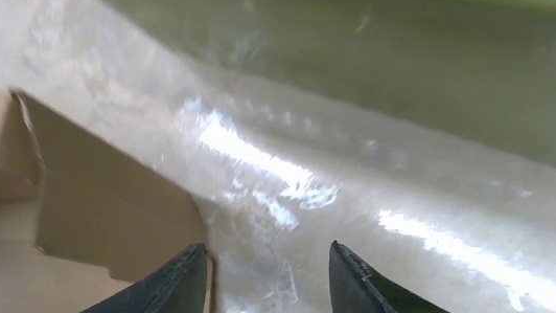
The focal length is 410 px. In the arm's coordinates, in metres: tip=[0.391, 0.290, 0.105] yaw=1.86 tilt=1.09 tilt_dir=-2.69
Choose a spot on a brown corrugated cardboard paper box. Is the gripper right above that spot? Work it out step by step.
Brown corrugated cardboard paper box: at (46, 217)
Going straight down, the gripper lands at: (313, 261)
Error right in the image ≈ -0.065 m
Error up in the image ≈ 0.010 m
Image right, in the arm's axes = (cos(yaw), sin(yaw)) = (cos(1.86), sin(1.86)) = (-0.285, 0.958)
Image up, in the arm's axes = (-sin(yaw), cos(yaw)) = (-0.958, -0.285)
Move = error right × image right + error up × image up = -0.065 × (-0.285, 0.958) + 0.010 × (-0.958, -0.285) = (0.009, -0.065) m
Target = tip + move = (0.391, 0.290) + (0.009, -0.065) = (0.400, 0.225) m
Length of the move = √(0.009² + (-0.065)²) = 0.066 m
Lined up (within 0.02 m)? 0.066 ≥ 0.02, so no
